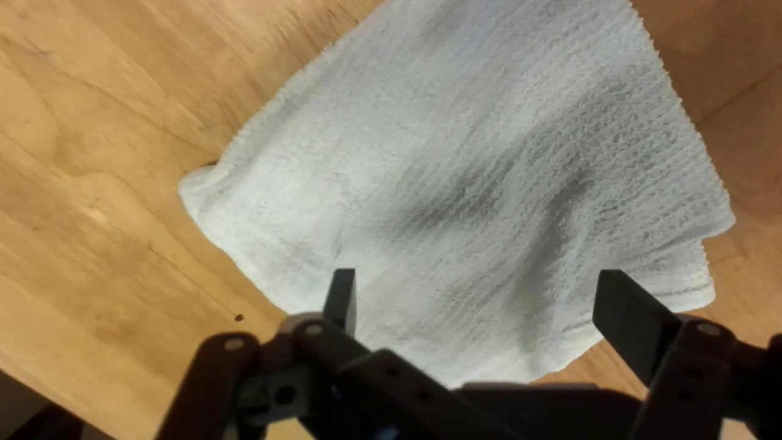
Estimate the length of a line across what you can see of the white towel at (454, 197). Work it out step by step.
Actual size ~ 20.3 cm
Endpoints: (260, 290), (675, 92)
Apparent size = sqrt((675 - 260)**2 + (290 - 92)**2) = 460 px
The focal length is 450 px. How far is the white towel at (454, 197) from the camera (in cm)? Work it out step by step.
Distance = focal length * actual size / apparent size = 450 * 20.3 / 460 = 19.9 cm
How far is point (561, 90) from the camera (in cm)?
18.0
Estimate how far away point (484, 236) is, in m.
0.212
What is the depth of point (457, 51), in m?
0.178
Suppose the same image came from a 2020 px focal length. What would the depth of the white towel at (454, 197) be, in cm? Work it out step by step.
Distance = focal length * actual size / apparent size = 2020 * 20.3 / 460 = 89.1 cm
